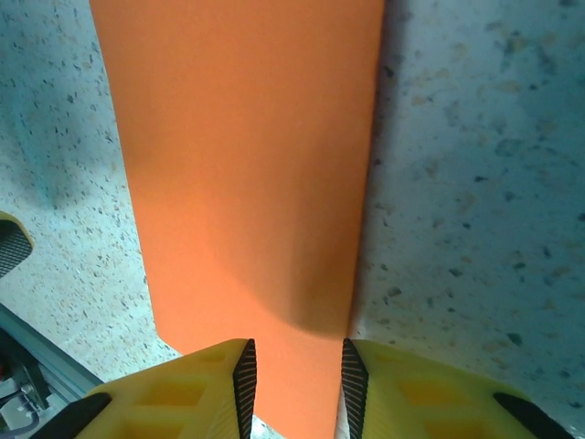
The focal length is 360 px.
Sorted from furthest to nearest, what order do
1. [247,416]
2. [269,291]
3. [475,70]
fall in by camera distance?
[269,291] → [247,416] → [475,70]

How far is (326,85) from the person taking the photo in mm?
75

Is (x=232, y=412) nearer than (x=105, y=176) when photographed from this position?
Yes

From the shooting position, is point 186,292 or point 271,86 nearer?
point 271,86

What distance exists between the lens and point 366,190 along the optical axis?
80 mm

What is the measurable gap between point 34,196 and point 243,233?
15.3 cm

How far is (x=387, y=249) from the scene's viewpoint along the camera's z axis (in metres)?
0.083

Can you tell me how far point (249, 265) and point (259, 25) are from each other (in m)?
0.066

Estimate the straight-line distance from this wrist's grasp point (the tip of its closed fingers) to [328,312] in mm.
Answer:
14

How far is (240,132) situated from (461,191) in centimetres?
5.5

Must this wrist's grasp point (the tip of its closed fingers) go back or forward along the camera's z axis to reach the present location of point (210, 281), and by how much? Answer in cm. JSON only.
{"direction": "forward", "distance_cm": 3.3}

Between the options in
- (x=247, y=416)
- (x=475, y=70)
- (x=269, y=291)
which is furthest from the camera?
(x=269, y=291)

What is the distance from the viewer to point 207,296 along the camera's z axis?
13.1 cm

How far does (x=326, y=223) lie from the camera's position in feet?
0.291

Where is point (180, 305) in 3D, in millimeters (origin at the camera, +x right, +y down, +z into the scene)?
(-46, 34, 146)

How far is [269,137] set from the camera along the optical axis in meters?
0.089

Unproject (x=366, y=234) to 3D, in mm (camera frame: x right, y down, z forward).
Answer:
(17, 3, 85)

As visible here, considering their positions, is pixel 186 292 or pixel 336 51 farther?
pixel 186 292

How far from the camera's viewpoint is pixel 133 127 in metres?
0.119

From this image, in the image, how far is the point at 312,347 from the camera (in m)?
0.108

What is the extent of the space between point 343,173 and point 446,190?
0.88 inches

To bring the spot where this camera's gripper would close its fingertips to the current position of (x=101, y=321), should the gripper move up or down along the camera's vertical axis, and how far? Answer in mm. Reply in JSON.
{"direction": "down", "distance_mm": 22}

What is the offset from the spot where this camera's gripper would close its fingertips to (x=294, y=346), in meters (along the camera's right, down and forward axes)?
(-0.001, 0.004, 0.020)

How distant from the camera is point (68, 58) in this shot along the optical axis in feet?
0.413

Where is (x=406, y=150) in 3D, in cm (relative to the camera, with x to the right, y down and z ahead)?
(2.3, -1.5, 7.2)

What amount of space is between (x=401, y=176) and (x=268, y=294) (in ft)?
0.186
